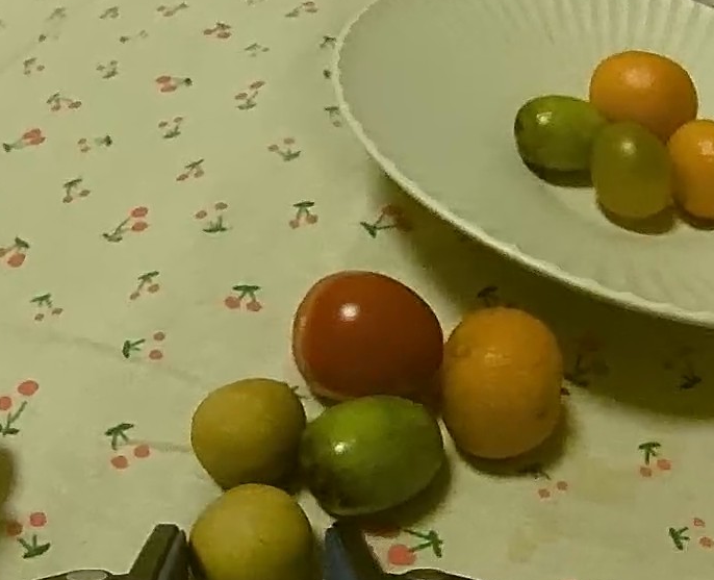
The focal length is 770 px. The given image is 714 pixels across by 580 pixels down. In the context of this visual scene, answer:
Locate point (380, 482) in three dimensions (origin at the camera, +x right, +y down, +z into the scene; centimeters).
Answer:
(0.6, 4.2, 16.6)

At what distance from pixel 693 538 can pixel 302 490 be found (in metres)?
0.099

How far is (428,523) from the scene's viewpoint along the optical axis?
0.178 metres

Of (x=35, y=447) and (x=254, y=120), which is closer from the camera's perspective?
(x=35, y=447)

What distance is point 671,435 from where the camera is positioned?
0.642 feet

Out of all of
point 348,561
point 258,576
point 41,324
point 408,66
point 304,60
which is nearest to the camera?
point 348,561

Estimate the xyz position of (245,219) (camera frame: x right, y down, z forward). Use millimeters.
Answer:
(-36, -23, 249)

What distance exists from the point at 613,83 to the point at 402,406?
0.511 ft

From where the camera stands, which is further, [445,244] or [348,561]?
[445,244]

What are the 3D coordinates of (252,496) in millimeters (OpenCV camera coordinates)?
(-21, 42, 155)

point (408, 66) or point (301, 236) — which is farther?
point (408, 66)

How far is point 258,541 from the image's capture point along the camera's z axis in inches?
5.85

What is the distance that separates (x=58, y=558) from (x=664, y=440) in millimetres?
158

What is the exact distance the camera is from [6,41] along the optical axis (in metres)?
0.345

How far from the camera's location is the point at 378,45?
264 mm

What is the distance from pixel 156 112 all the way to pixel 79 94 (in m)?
0.041

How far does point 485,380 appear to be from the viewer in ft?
0.576

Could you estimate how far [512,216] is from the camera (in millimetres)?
224

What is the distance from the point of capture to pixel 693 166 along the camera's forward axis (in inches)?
9.45

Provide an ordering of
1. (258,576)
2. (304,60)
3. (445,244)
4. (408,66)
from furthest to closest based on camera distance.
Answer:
(304,60) > (408,66) > (445,244) > (258,576)

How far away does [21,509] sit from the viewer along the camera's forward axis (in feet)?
0.569

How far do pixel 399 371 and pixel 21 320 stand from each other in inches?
4.57

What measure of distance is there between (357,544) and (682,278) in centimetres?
14.1
